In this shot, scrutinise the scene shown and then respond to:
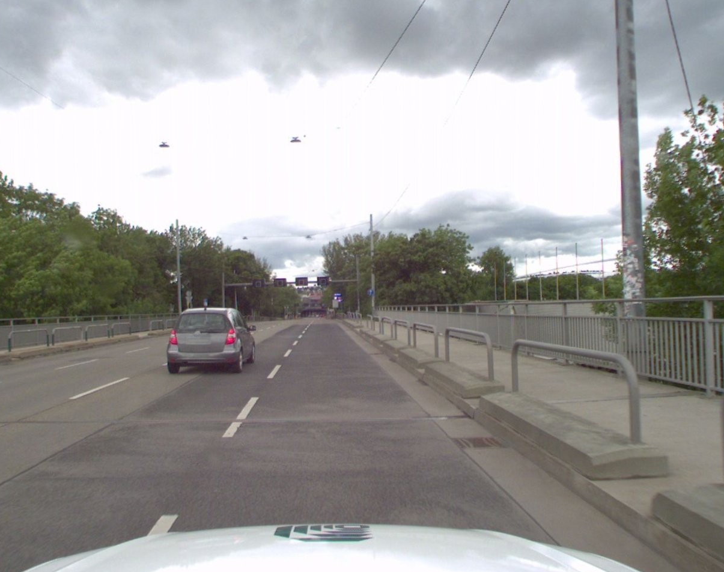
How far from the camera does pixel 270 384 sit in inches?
458

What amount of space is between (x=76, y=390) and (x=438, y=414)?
6968 millimetres

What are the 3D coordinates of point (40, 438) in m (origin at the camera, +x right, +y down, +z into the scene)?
(-3.85, 1.80, 6.58)

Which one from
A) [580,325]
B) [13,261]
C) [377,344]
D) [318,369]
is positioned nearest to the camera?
[580,325]

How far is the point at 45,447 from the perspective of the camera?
243 inches

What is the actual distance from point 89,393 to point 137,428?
11.5 feet

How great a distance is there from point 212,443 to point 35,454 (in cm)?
186

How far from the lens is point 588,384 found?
9512 mm

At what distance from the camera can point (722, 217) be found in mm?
11018

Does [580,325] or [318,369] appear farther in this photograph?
[318,369]

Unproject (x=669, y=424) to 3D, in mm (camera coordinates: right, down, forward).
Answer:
(3242, 1474, 6488)

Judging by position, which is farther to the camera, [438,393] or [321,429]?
[438,393]

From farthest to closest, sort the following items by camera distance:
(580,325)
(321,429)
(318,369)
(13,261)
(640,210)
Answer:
(13,261)
(318,369)
(580,325)
(640,210)
(321,429)

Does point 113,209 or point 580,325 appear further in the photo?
point 113,209

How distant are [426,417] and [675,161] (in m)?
7.33

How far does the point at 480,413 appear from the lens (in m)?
7.69

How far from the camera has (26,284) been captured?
3185 cm

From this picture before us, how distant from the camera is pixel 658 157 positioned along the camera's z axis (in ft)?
38.9

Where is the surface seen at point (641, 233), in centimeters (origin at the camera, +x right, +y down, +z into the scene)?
(480, -88, 1065)

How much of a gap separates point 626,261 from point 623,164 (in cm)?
169

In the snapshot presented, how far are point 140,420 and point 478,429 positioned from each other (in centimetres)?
446

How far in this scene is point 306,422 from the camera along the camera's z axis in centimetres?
753

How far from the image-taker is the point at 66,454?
5.86 metres
